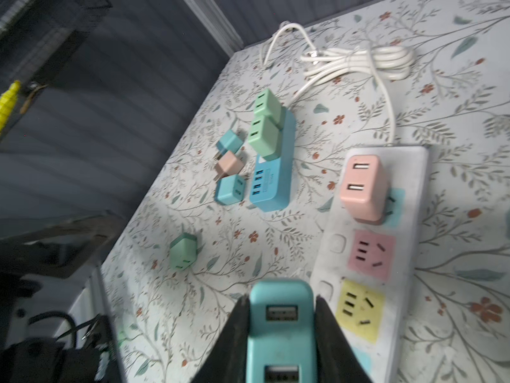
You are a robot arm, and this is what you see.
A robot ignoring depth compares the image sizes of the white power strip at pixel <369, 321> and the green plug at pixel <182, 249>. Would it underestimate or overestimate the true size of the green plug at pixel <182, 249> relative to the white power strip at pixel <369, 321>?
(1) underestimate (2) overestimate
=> (1)
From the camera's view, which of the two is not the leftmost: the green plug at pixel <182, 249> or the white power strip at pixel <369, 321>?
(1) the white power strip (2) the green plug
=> (1)
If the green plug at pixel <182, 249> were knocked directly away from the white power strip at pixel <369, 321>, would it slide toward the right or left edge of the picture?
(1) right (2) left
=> (2)
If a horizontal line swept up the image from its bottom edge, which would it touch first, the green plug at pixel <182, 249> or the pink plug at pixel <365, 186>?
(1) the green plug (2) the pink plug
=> (1)
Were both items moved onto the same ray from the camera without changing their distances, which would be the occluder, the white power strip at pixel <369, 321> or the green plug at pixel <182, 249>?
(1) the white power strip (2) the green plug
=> (1)
